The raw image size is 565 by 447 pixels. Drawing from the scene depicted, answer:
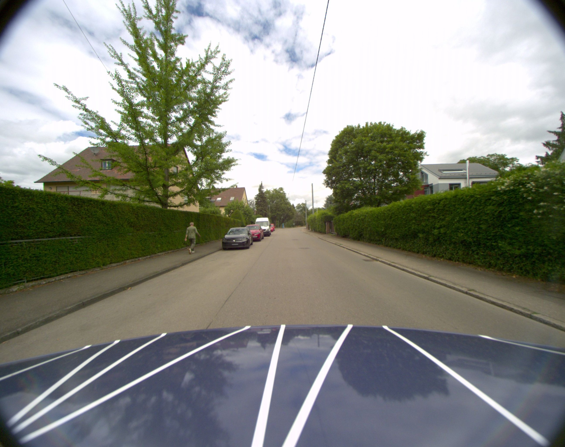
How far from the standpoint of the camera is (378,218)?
1135cm

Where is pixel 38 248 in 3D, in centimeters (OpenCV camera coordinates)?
(-627, 57, 507)

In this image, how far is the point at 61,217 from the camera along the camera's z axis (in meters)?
5.50

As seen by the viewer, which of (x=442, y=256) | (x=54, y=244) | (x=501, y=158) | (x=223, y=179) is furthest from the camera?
(x=501, y=158)

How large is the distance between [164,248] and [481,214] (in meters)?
12.6

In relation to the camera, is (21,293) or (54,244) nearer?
(21,293)

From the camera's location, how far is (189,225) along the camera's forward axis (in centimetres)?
1284

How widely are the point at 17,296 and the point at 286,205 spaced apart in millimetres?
69363

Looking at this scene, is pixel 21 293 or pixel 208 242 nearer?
pixel 21 293

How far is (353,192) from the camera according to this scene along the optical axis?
18275 millimetres

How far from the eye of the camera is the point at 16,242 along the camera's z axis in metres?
4.63

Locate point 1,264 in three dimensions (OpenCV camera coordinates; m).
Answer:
(-6.25, 0.86, 4.40)

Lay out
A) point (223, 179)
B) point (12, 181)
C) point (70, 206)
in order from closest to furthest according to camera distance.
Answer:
point (70, 206), point (223, 179), point (12, 181)

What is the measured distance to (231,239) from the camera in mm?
12570

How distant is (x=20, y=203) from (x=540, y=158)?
55776 mm

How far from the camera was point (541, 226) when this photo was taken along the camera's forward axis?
4214 mm

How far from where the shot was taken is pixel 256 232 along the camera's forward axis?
18423 millimetres

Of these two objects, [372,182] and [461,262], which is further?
[372,182]

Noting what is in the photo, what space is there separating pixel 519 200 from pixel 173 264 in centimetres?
1110

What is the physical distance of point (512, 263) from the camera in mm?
5033

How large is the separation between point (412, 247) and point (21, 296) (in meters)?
12.7

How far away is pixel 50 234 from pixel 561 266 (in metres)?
12.0

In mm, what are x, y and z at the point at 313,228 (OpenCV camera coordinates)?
(5652, 592, 37940)
